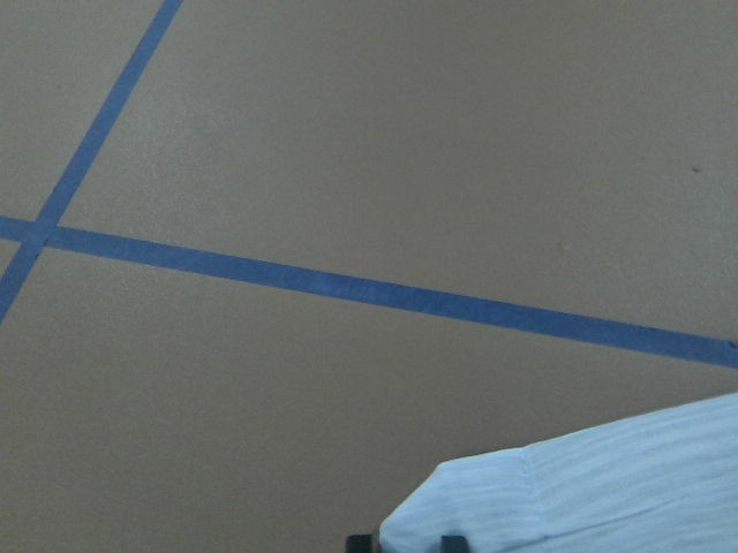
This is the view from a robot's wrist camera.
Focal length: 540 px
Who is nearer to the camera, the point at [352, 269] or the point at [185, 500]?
The point at [185, 500].
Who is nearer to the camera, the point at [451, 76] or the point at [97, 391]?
The point at [97, 391].
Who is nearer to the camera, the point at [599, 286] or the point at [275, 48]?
The point at [599, 286].
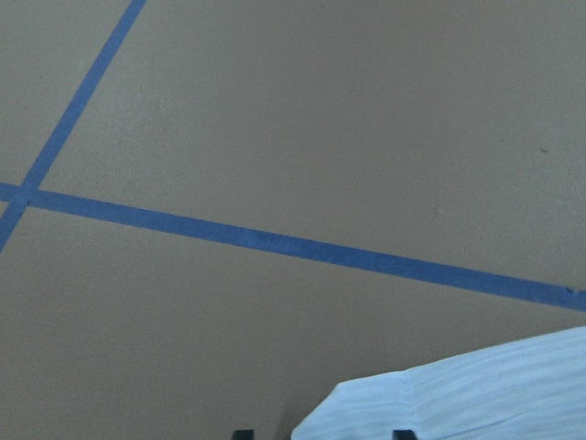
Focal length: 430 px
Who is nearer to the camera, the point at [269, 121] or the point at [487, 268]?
The point at [487, 268].
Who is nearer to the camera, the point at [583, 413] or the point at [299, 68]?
The point at [583, 413].
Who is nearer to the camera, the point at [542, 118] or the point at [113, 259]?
The point at [113, 259].
